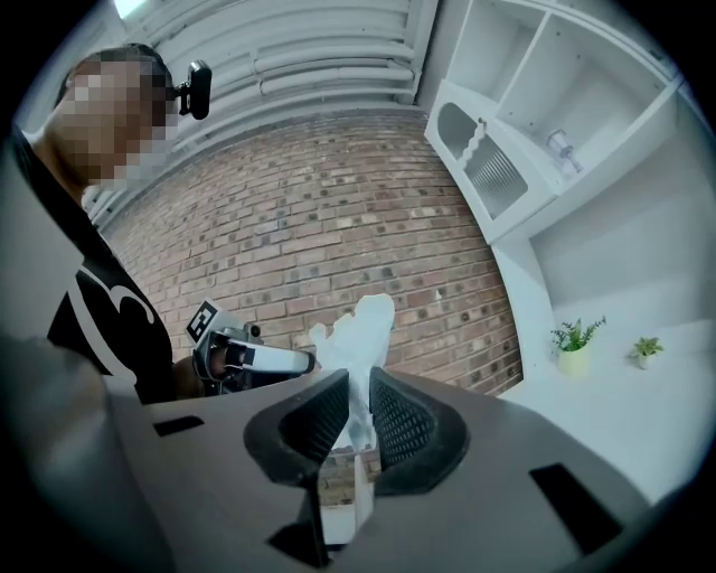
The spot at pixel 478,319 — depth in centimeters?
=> About 58.1 centimeters.
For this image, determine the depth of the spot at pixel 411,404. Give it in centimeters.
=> About 6.5 centimeters.
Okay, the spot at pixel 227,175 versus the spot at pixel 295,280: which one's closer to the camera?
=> The spot at pixel 295,280.
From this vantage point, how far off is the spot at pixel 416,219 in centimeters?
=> About 66.8 centimeters.
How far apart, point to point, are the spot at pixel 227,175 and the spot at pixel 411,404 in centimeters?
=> About 121.8 centimeters.
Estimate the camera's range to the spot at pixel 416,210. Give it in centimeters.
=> About 67.9 centimeters.
